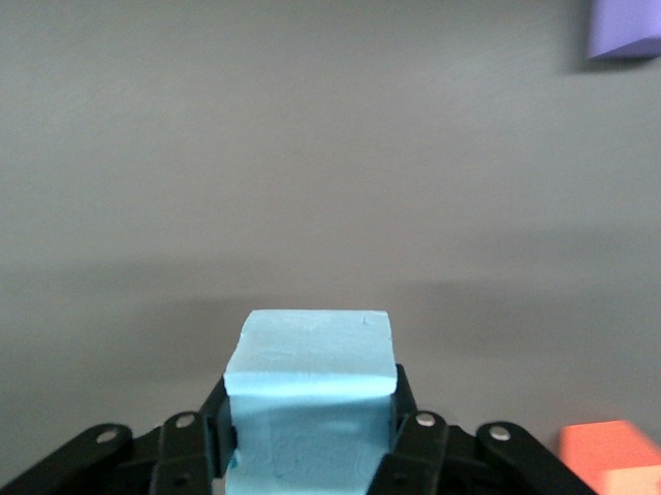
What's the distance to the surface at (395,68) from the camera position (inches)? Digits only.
13.0
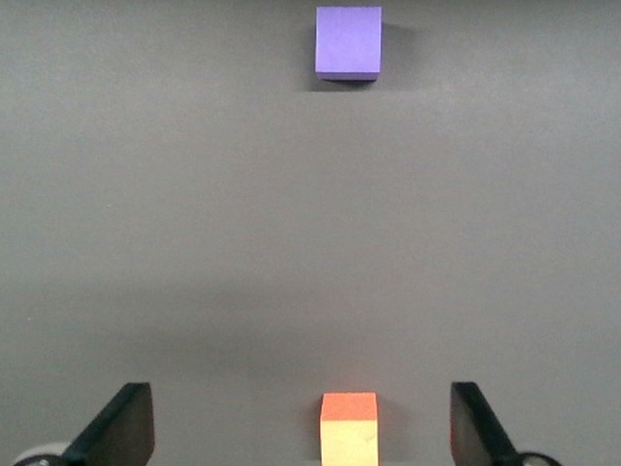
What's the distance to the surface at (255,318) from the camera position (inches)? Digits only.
23.1
